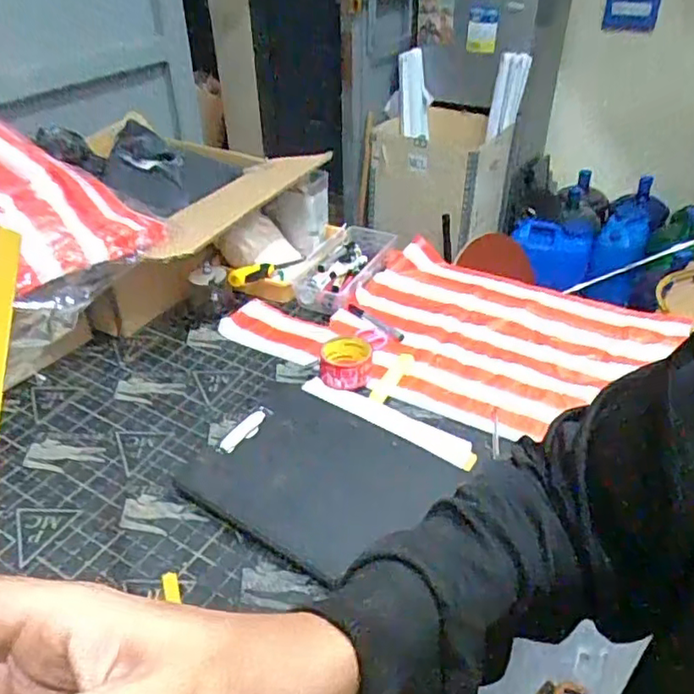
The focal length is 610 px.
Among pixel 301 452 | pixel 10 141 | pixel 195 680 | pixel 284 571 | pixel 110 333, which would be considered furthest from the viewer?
pixel 110 333

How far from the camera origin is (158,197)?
1.287m

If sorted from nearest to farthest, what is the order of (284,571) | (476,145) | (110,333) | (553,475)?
(553,475)
(284,571)
(110,333)
(476,145)

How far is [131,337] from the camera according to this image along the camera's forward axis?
43.36 inches

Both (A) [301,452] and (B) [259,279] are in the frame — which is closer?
(A) [301,452]

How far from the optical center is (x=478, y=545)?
319mm

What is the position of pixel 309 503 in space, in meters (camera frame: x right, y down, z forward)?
(-0.049, 0.201, 0.792)

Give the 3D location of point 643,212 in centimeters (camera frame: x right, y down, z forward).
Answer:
(127.0, -57.8, 263.0)

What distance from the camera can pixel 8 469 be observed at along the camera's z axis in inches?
34.21

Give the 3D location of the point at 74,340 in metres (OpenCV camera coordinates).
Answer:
(-0.483, -0.011, 1.087)

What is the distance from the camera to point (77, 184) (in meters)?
0.972

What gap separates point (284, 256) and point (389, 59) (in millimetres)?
1599

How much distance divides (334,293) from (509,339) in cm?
33.4

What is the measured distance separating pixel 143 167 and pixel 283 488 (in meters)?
0.784

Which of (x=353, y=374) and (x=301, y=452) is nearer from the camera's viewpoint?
(x=301, y=452)

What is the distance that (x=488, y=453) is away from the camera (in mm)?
877

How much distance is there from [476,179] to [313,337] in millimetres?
1523

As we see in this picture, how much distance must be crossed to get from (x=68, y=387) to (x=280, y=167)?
579 mm

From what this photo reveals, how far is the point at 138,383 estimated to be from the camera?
1021 mm

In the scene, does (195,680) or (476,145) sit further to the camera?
(476,145)

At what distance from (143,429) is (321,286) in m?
0.435

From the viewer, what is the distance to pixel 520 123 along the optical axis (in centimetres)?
254.5

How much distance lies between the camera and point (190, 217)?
108.9 cm
